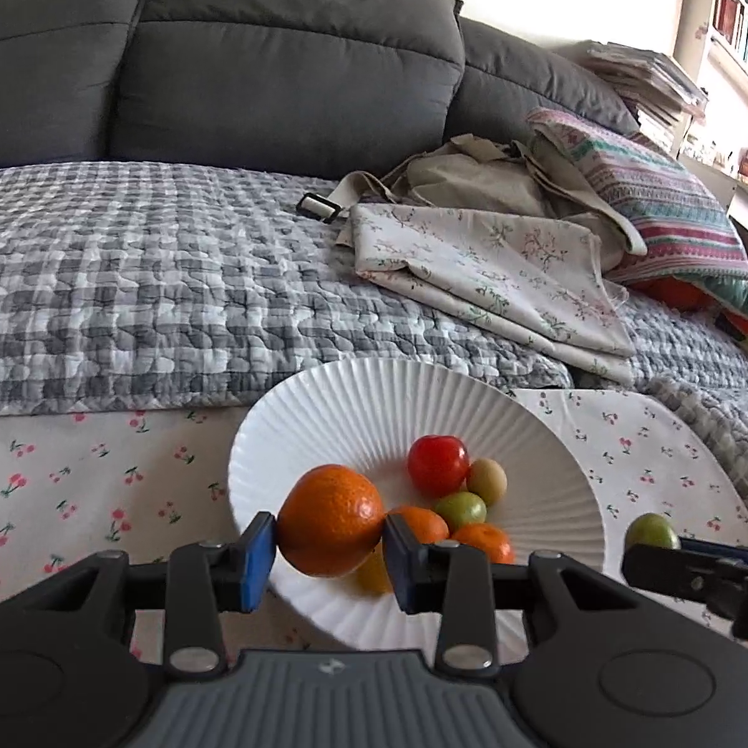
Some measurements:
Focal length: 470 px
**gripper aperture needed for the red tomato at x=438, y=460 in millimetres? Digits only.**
37

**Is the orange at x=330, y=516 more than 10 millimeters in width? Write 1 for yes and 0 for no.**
1

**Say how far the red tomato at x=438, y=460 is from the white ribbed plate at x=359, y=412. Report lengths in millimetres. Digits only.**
63

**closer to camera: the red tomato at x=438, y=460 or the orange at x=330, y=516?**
orange

